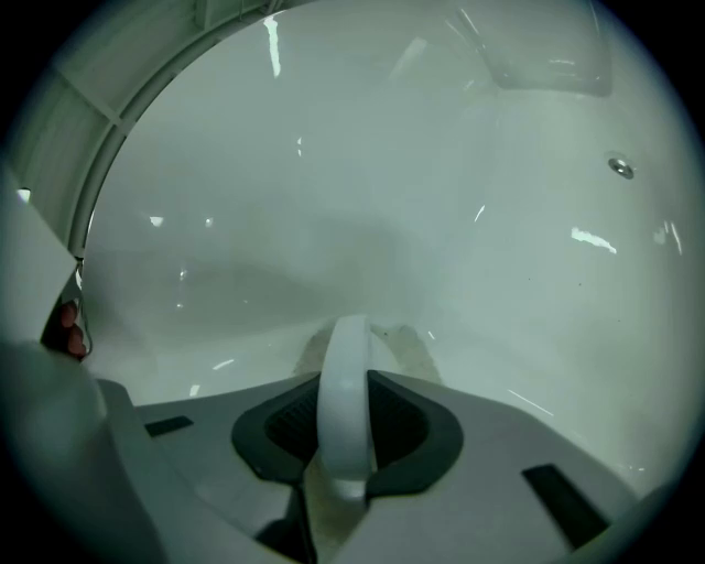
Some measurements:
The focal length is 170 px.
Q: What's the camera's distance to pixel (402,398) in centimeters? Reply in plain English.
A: The estimated depth of pixel (402,398) from the camera is 6.9 cm.
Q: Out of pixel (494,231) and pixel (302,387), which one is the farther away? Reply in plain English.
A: Comparing pixel (494,231) with pixel (302,387), the object at greater depth is pixel (494,231).
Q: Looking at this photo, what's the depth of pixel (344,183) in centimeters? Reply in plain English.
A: Seen from the camera, pixel (344,183) lies at a depth of 18.5 cm.
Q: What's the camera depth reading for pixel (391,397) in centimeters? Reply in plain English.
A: Measured from the camera, pixel (391,397) is 7.6 cm away.
